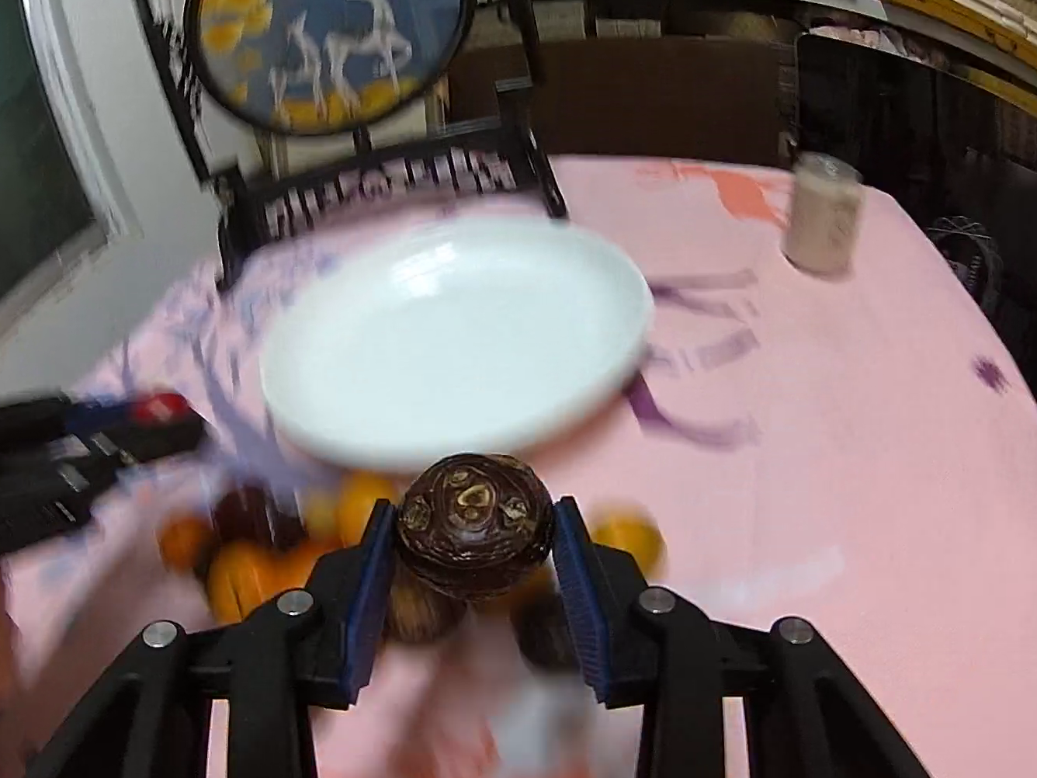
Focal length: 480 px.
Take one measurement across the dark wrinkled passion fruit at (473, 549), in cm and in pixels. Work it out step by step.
Real size ≈ 3.9 cm
Edge pixels: (472, 604), (477, 455)
Apparent size = √((477 - 472)² + (604 - 455)²) = 149 px
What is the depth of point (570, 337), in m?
0.303
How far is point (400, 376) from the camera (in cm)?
30.9
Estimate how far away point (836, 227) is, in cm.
27.9
